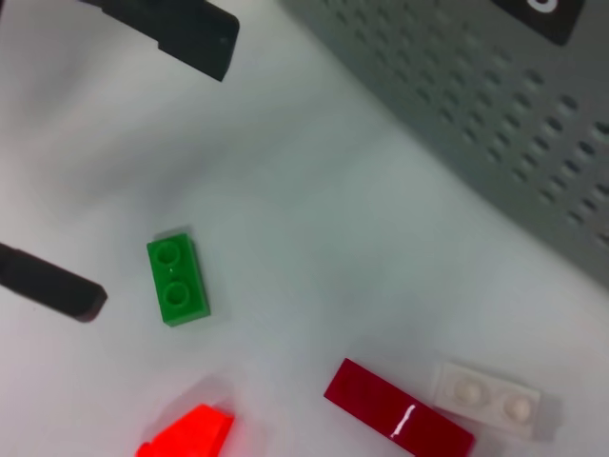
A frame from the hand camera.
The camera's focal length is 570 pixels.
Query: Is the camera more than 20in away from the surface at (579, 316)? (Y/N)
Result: N.
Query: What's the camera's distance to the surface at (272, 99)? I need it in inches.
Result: The depth is 9.4in.
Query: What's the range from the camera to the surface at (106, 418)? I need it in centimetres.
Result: That's 20.5cm.
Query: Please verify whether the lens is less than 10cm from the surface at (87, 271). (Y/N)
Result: N.
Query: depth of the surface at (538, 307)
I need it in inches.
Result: Close to 8.1in.
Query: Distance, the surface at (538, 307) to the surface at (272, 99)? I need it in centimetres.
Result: I get 13.1cm.
